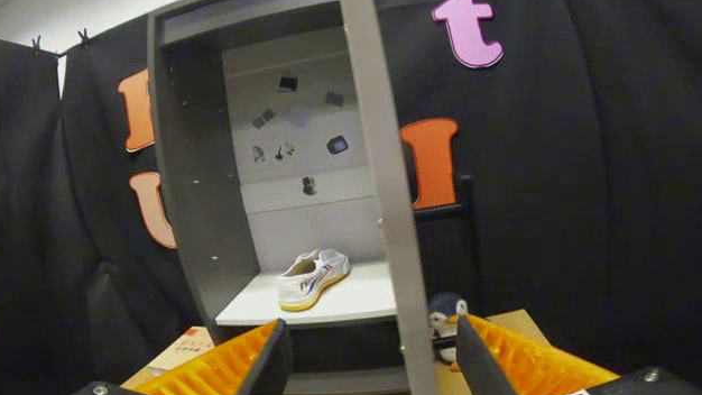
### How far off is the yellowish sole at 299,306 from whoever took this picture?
581 mm

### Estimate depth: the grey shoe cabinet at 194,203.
607 mm

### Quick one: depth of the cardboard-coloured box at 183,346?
830 mm

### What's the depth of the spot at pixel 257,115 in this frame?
800 mm

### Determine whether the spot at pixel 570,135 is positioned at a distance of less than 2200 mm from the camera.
yes

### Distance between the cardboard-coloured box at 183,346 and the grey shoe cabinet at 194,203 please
523 mm

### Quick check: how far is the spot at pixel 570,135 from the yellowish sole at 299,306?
847 mm

